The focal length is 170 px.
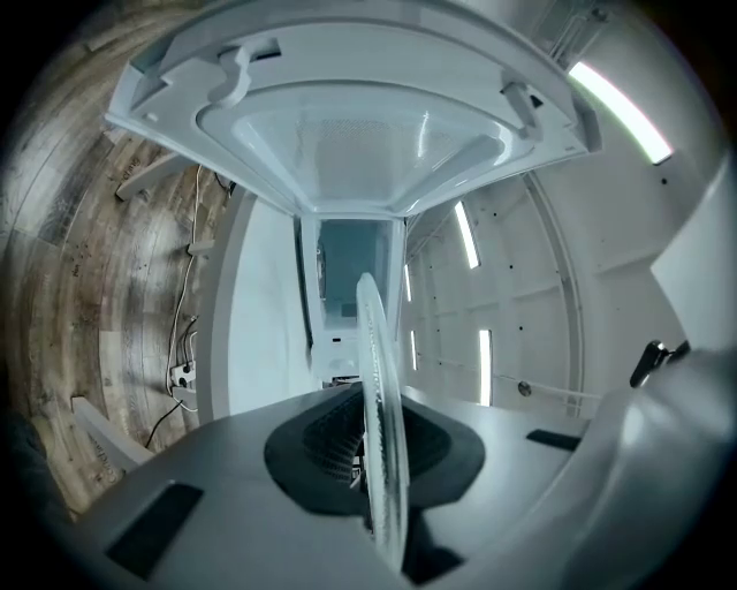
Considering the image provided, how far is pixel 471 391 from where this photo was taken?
115.55 inches

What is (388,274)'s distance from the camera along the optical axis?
0.414 meters

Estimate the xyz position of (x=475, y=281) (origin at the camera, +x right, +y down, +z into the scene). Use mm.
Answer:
(2089, -280, 3155)

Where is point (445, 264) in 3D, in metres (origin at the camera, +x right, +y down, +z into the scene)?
(1.857, -0.778, 4.077)

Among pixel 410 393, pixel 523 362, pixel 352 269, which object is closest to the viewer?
pixel 410 393

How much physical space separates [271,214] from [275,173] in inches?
4.26

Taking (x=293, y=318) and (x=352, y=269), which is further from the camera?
(x=352, y=269)

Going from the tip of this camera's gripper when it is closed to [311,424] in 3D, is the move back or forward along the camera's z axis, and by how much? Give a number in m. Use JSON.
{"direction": "back", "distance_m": 0.050}

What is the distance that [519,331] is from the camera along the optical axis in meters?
2.179

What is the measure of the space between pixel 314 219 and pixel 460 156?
0.305 metres

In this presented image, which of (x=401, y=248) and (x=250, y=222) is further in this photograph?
(x=401, y=248)

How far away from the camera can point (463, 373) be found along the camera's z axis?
3236 millimetres

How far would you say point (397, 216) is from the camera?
339 mm

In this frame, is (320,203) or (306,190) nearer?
(306,190)

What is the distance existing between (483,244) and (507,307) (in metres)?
1.241

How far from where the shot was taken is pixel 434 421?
6.1cm

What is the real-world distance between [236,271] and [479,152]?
0.241 m

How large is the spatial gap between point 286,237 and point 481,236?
3.576 meters

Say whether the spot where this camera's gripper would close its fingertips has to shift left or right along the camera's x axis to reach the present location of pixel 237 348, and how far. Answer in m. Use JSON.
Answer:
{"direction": "left", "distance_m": 0.146}

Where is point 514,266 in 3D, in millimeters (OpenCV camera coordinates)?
(2281, -461, 2277)

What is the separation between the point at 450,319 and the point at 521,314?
1.752 metres

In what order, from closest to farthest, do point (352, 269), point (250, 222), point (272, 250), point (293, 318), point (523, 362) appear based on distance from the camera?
point (250, 222)
point (272, 250)
point (293, 318)
point (352, 269)
point (523, 362)

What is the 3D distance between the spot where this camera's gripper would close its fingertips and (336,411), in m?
0.043

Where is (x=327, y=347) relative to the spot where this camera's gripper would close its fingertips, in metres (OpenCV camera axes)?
(-0.120, 0.083, 0.331)

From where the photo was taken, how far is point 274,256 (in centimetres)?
26.3

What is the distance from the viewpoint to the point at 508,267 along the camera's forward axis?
238.7 centimetres

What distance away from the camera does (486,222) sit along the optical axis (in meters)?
2.722
